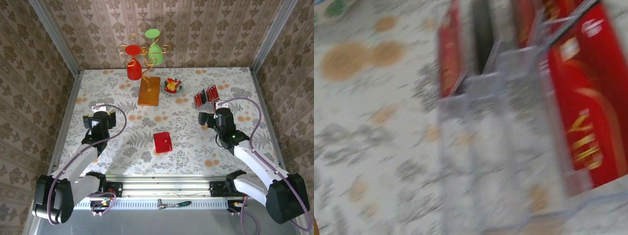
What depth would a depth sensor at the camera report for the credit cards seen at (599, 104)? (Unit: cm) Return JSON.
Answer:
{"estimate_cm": 15.8}
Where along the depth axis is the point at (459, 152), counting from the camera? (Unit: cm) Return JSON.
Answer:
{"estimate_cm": 25.8}
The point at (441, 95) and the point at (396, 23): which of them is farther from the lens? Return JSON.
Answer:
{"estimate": "point at (396, 23)"}
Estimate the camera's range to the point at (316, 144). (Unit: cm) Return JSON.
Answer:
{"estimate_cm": 27.9}
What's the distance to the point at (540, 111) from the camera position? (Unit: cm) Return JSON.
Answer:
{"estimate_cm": 26.5}
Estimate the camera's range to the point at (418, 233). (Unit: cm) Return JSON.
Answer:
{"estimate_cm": 23.5}
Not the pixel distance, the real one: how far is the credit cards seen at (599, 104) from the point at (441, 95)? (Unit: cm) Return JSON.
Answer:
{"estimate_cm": 13.9}
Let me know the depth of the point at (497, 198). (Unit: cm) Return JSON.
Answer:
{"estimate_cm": 23.9}
